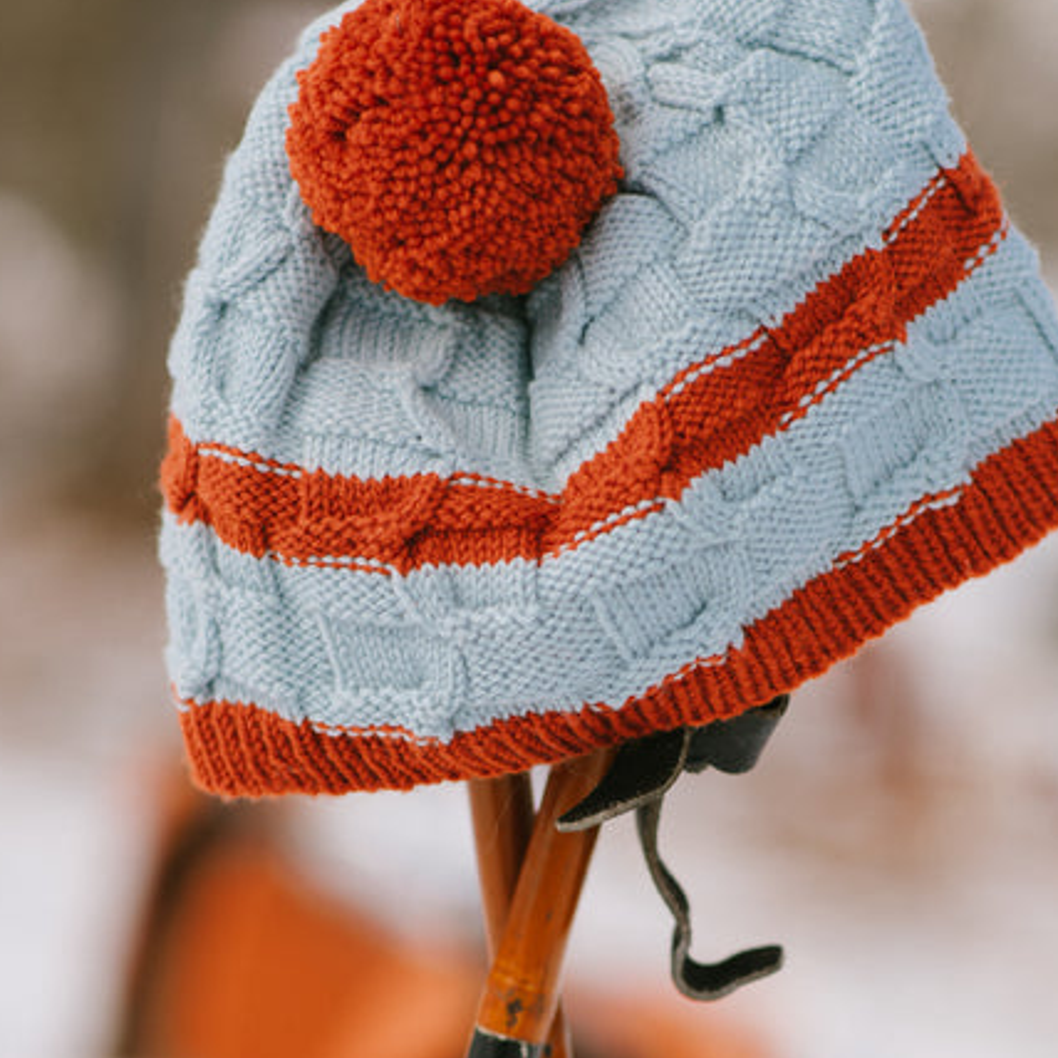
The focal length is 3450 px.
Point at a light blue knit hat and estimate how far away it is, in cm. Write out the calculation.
Position in the image: (608, 387)
Edges: (169, 655), (957, 135)
Apparent size = sqrt((957 - 169)^2 + (655 - 135)^2) = 944 px
True size ≈ 22.4 cm
Distance from the camera = focal length * true size / apparent size = 3450 * 22.4 / 944 = 81.9 cm
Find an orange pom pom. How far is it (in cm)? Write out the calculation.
Position in the image: (452, 139)
Edges: (306, 68), (593, 211)
Apparent size = sqrt((593 - 306)^2 + (211 - 68)^2) = 321 px
True size ≈ 7.5 cm
Distance from the camera = focal length * true size / apparent size = 3450 * 7.5 / 321 = 80.6 cm
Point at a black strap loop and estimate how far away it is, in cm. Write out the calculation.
Position in the image: (647, 796)
Edges: (672, 732), (702, 1002)
Apparent size = sqrt((702 - 672)^2 + (1002 - 732)^2) = 272 px
True size ≈ 6.7 cm
Distance from the camera = focal length * true size / apparent size = 3450 * 6.7 / 272 = 85.0 cm
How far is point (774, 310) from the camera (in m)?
0.811
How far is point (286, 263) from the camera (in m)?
0.841
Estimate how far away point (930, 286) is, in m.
0.813
